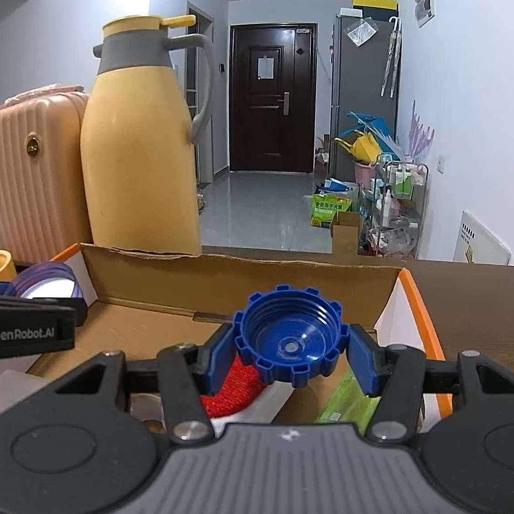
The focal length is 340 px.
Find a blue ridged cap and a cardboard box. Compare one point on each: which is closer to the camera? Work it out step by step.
Blue ridged cap: at (291, 335), depth ≈ 14.9 cm
Cardboard box: at (347, 222), depth ≈ 206.3 cm
Compare the depths: 14.9 < 206.3
Answer: blue ridged cap
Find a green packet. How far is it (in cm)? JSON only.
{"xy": [347, 404], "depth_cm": 19.4}
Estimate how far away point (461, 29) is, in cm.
114.1
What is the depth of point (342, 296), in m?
0.29
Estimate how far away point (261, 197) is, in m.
3.57
